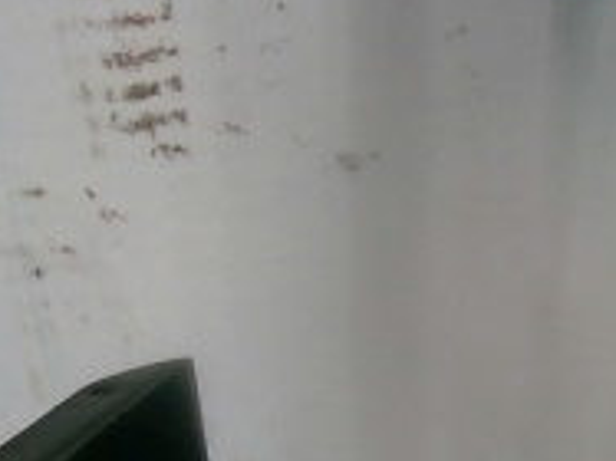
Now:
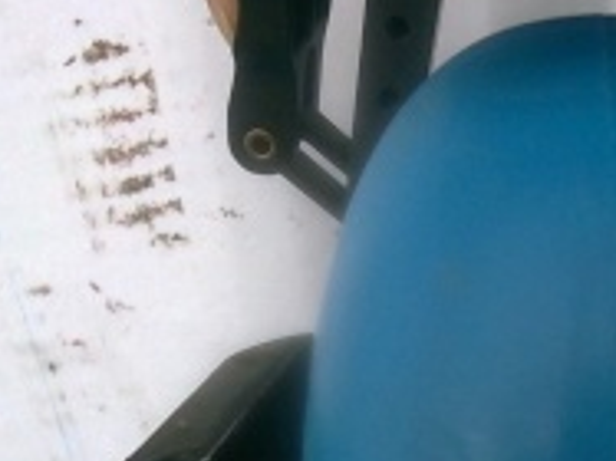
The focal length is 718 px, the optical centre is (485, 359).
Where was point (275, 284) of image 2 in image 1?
[272, 205]
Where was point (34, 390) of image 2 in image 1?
[17, 294]
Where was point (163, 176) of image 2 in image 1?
[170, 85]
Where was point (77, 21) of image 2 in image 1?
out of view
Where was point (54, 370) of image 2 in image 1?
[40, 276]
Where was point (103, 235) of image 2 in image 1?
[104, 140]
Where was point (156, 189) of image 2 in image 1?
[162, 98]
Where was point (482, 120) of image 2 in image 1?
out of view
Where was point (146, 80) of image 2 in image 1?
out of view
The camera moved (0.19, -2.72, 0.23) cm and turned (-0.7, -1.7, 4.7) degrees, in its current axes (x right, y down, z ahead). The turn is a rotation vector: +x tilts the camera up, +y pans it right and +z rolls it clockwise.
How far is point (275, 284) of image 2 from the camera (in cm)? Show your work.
Same point in image 1: (272, 205)
Lens distortion: small
Corrected for the turn = (272, 205) rotated by (0.7, 1.7, -4.7) degrees = (282, 214)
Parallax in y = 214 − 284 = -70 px
Pixels from centre = 214 − 359 = -145 px
Depth = (focal length × move down − pixels from centre × move ahead) ÷ parallax = (718 × (-2.72) − (-145) × 0.23) ÷ (-70) = (-1952.96 − (-33.35)) ÷ (-70) = -1919.61 ÷ (-70) = 27.4 cm
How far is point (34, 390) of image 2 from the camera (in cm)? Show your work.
Same point in image 1: (17, 294)
Lens distortion: small
Corrected for the turn = (17, 294) rotated by (0.7, 1.7, -4.7) degrees = (42, 323)
Parallax in y = 323 − 390 = -67 px
Pixels from centre = 323 − 359 = -36 px
Depth = (focal length × move down − pixels from centre × move ahead) ÷ parallax = (718 × (-2.72) − (-36) × 0.23) ÷ (-67) = (-1952.96 − (-8.28)) ÷ (-67) = -1944.68 ÷ (-67) = 29.0 cm
